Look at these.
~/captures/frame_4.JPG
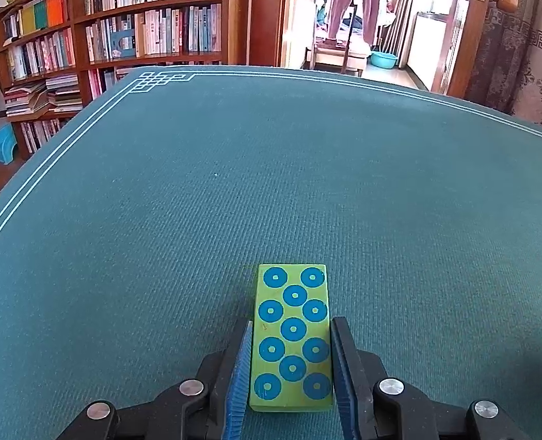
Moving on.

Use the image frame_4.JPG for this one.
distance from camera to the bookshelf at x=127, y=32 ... 1.151 m
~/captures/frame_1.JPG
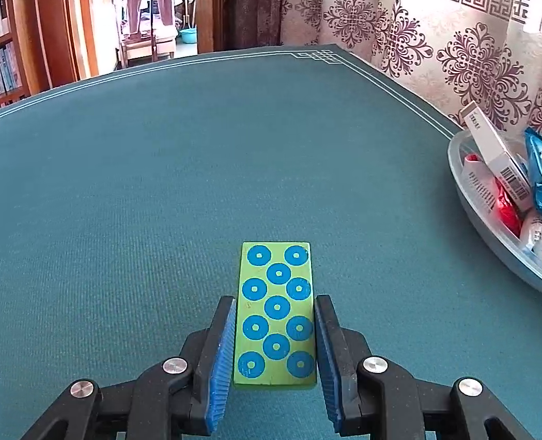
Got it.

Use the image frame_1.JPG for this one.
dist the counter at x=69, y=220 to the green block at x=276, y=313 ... 0.188 m
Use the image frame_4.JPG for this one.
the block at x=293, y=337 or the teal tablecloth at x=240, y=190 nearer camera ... the block
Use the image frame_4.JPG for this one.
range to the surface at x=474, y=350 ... 0.127 m
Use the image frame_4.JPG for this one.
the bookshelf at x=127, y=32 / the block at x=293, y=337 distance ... 1.530 m
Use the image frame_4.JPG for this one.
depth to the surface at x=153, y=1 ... 1.041 m
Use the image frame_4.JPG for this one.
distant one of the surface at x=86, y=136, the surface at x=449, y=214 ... the surface at x=86, y=136
